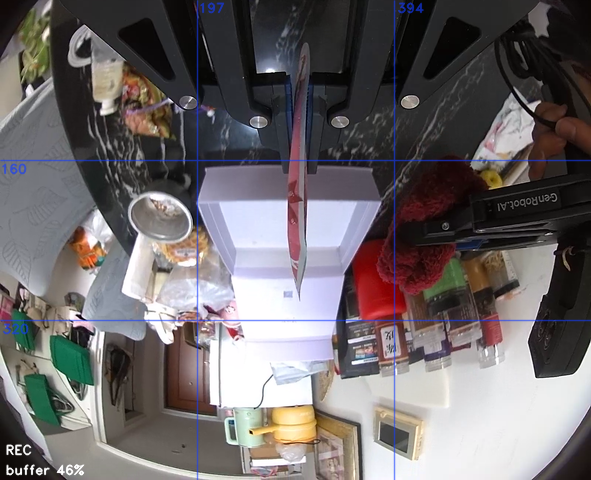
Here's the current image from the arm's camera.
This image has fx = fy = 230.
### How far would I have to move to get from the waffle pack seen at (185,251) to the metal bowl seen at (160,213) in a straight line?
~80 millimeters

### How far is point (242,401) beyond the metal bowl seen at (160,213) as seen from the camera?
~510 millimeters

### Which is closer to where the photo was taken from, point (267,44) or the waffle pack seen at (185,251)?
point (267,44)

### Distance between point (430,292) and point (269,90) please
~320 millimeters

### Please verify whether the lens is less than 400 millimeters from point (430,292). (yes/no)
yes

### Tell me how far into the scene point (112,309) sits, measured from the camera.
~535 millimeters

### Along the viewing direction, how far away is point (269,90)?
~68 millimeters

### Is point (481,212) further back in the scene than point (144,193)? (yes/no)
no

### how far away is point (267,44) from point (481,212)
~208 millimeters

